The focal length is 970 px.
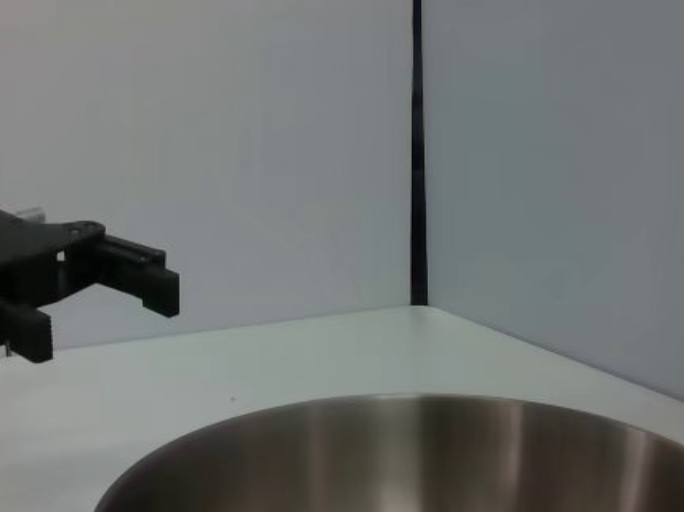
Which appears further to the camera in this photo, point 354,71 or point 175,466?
point 354,71

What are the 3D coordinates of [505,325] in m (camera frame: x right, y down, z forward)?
(0.151, 0.065, 0.900)

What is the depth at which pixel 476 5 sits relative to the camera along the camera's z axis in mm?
874

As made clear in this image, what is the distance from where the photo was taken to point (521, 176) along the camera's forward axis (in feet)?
2.776

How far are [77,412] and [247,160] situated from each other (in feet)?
1.028

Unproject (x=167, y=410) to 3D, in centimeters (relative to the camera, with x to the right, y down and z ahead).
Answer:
(-12.7, 11.3, 70.2)

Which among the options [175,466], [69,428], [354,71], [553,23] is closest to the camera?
[175,466]

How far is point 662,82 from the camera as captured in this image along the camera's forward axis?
2.253ft

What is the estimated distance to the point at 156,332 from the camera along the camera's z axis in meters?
0.909

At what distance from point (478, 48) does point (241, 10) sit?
216mm

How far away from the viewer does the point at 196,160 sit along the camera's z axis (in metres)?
0.893

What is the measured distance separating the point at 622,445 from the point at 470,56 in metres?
0.564

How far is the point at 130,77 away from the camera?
0.854 m

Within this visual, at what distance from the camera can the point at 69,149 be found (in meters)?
0.843

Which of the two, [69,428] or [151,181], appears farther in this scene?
[151,181]

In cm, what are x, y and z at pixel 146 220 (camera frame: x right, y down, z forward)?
(-17.9, -3.3, 88.4)

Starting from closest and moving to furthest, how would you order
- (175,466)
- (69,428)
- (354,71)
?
(175,466) → (69,428) → (354,71)

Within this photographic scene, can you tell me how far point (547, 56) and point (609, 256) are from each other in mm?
171

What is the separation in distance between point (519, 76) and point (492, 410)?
0.466 meters

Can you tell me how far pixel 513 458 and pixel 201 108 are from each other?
55.7cm

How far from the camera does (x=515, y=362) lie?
815 millimetres

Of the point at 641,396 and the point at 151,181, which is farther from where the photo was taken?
the point at 151,181

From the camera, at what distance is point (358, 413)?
17.16 inches
